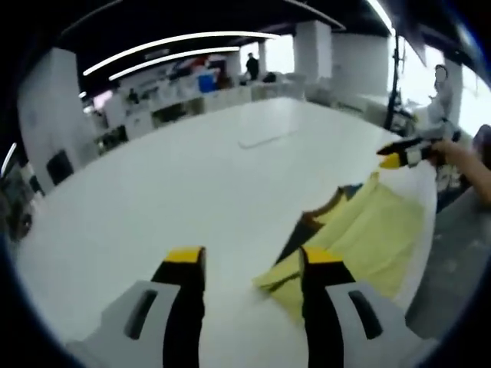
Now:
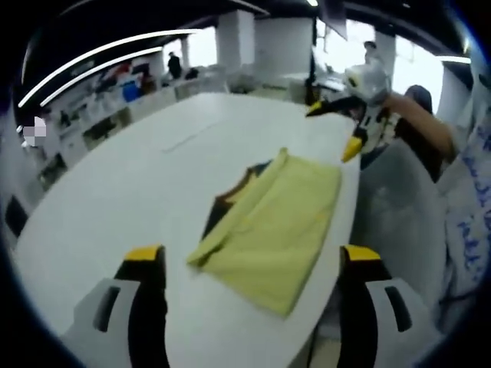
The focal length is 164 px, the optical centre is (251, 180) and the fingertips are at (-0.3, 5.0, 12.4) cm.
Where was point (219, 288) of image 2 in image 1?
[283, 321]
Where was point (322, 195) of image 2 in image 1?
[405, 233]
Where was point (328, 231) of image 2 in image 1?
[404, 276]
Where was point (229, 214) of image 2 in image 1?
[316, 237]
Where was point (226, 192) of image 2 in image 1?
[315, 210]
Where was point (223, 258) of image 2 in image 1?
[297, 288]
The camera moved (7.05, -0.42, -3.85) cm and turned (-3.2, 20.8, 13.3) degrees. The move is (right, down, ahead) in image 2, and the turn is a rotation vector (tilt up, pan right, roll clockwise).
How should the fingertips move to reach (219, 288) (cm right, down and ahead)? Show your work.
In image 1: (283, 321)
Lens distortion: too large to triangulate
Estimated depth ≈ 20.5 cm
Right of the camera ≈ -4.9 cm
Down from the camera ≈ 16.4 cm
Offset = (right, down, depth) − fingertips = (-4.9, 16.4, 20.5) − (-0.3, 5.0, 12.4) = (-4.6, 11.4, 8.1) cm
Between the fingers? no
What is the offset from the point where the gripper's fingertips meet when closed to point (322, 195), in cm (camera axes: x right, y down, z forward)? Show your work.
In image 1: (405, 233)
Lens distortion: too large to triangulate
Estimated depth ≈ 33.2 cm
Right of the camera ≈ 15.6 cm
Down from the camera ≈ 3.2 cm
Offset = (right, down, depth) − fingertips = (15.6, 3.2, 33.2) − (-0.3, 5.0, 12.4) = (15.9, -1.8, 20.8) cm
Between the fingers? no
